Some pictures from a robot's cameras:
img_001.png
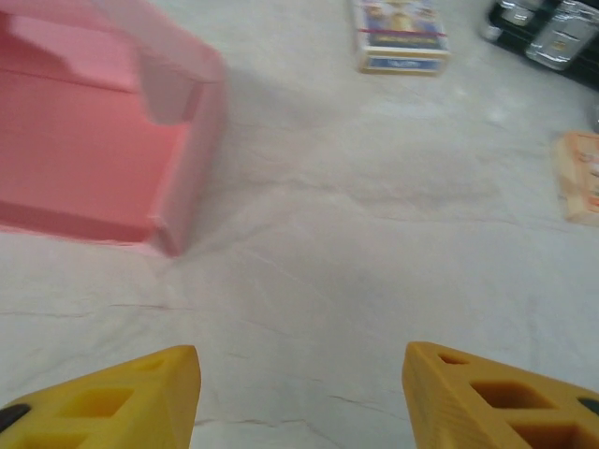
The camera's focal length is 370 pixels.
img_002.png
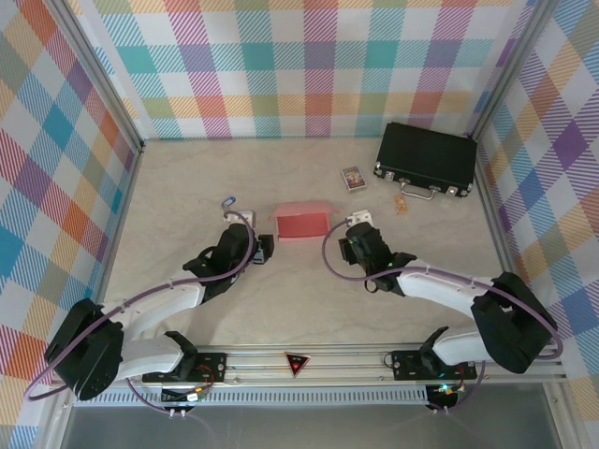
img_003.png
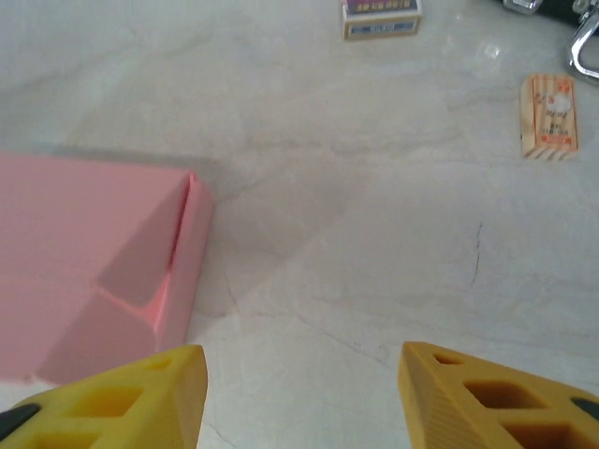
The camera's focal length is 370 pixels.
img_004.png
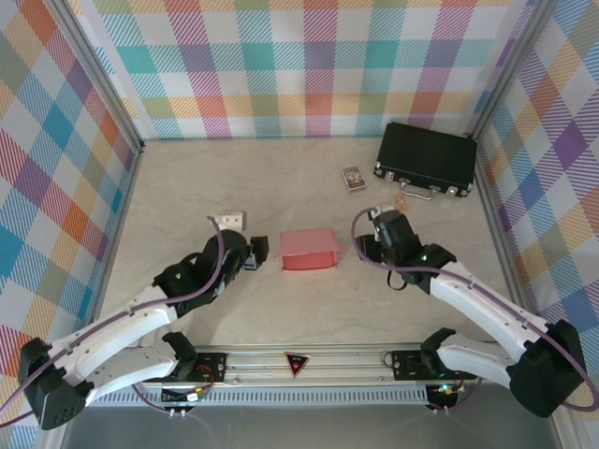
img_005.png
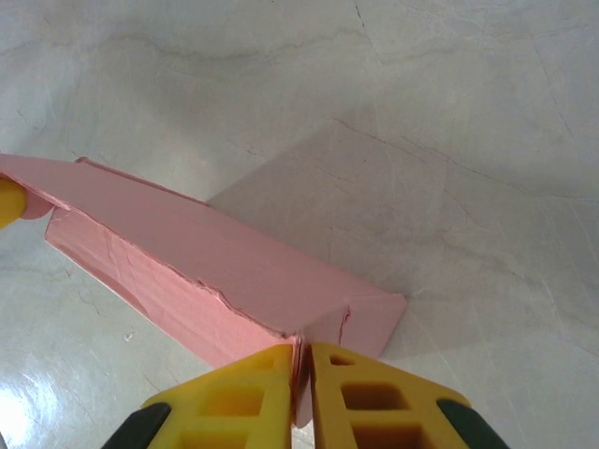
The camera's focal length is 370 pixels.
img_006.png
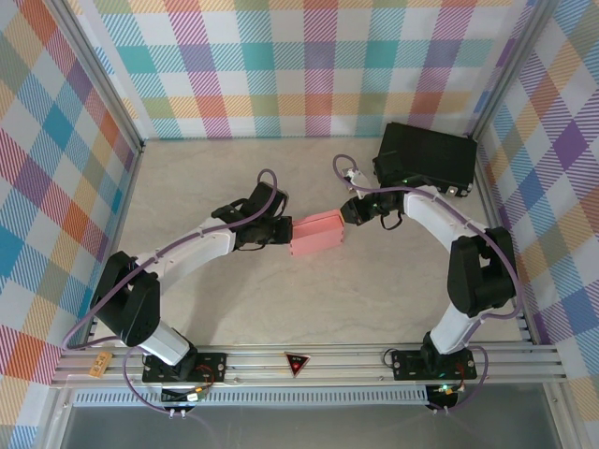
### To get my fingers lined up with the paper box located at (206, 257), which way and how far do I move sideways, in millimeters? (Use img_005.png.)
left 33

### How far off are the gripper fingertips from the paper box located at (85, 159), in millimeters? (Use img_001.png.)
181

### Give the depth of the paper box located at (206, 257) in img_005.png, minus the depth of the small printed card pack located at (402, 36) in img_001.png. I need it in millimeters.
-118

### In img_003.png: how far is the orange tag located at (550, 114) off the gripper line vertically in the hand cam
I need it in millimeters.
up 31

